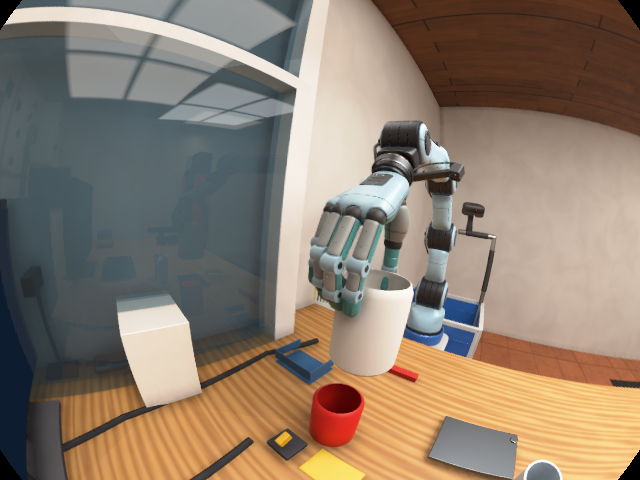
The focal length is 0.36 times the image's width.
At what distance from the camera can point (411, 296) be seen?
0.249 metres

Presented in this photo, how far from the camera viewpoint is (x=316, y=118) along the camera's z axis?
77.7 centimetres

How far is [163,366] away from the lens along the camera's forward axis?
0.302 meters

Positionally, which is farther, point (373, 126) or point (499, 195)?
point (499, 195)

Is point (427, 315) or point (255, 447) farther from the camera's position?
point (427, 315)

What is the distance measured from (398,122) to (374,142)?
34.01 inches

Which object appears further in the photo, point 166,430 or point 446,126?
point 446,126

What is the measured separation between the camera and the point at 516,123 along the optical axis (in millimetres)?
1693

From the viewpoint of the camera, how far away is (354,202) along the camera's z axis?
0.245 m

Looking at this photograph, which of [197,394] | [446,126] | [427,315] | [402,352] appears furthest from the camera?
[446,126]

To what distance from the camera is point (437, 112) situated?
7.227 feet

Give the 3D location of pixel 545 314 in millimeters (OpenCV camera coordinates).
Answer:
(2488, 822, 1574)

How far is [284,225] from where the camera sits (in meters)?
0.596

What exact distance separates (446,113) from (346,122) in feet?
7.274

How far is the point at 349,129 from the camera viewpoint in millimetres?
940

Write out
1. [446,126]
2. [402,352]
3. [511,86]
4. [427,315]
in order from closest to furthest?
[402,352] → [427,315] → [511,86] → [446,126]

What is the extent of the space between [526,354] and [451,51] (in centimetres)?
291.1

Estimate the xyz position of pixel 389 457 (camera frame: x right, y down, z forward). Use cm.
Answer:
(11.9, 37.2, 25.6)

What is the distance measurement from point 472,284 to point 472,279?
0.191 ft

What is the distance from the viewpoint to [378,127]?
1.137 meters

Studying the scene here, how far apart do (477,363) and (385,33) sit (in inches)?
74.20

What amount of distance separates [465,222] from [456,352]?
1810 millimetres

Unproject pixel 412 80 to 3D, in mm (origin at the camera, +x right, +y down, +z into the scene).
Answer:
(774, -1335, 1501)
